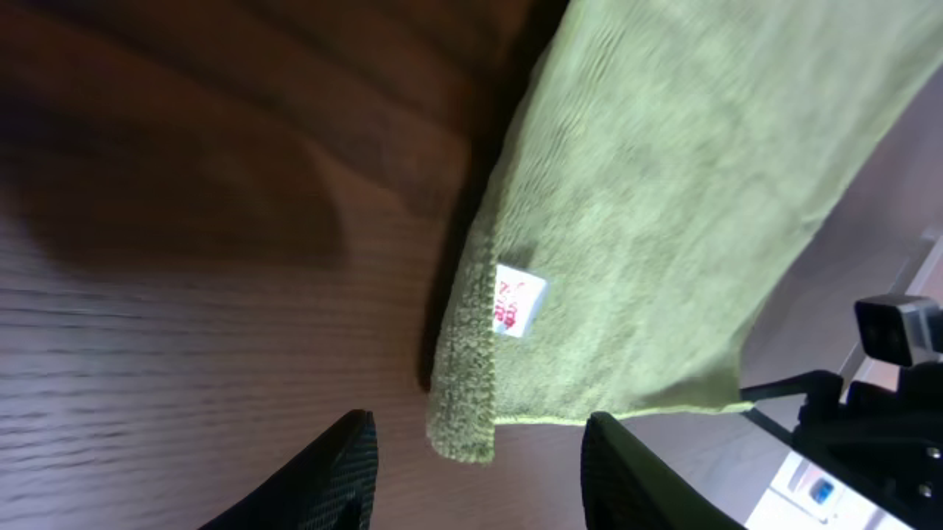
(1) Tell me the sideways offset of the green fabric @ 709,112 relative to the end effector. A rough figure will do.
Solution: I need to move sideways to line up with the green fabric @ 709,112, and the move is 9 cm right.
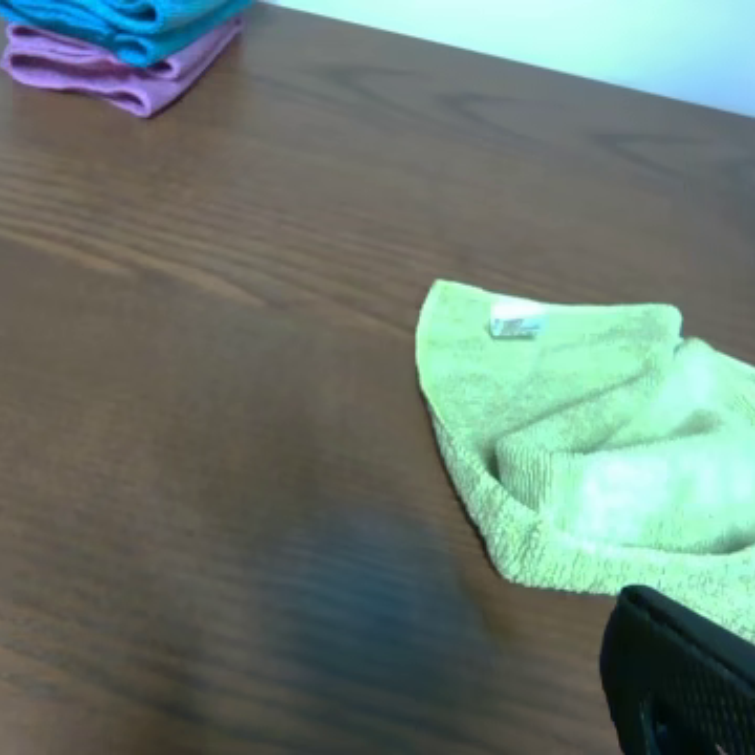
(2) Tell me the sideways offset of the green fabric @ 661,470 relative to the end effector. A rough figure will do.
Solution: I need to move sideways to line up with the green fabric @ 661,470, and the move is 16 cm right.
